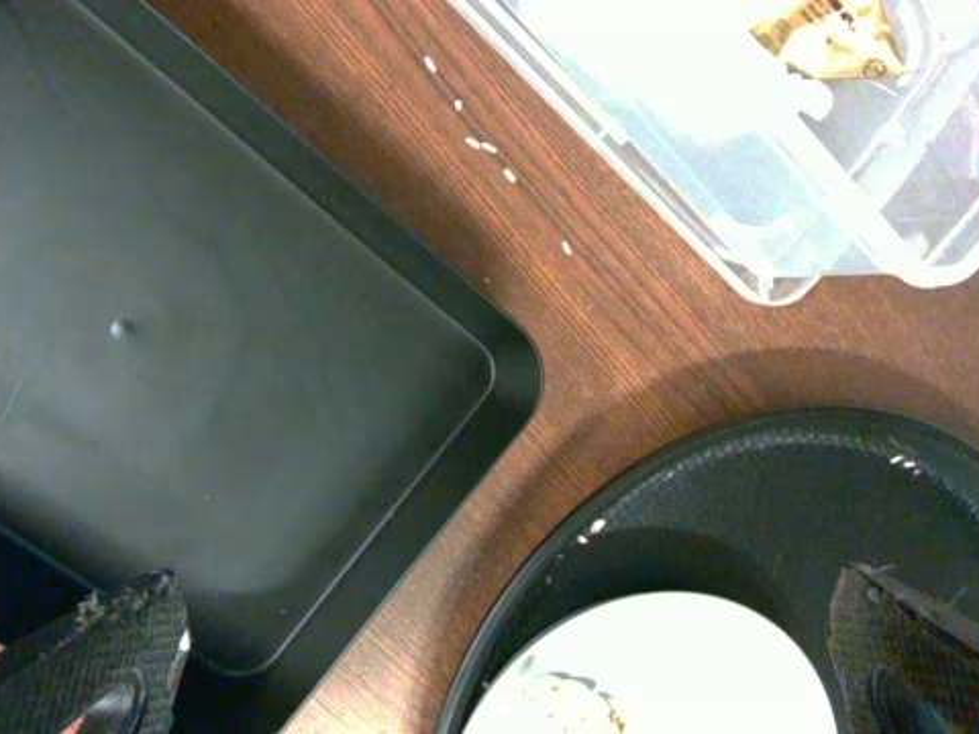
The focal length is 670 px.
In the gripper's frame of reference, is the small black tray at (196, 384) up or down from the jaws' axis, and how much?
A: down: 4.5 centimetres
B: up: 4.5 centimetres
A
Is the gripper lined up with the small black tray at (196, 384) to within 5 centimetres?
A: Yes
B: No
B
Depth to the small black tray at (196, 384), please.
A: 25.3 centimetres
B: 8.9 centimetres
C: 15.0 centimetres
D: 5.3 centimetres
A
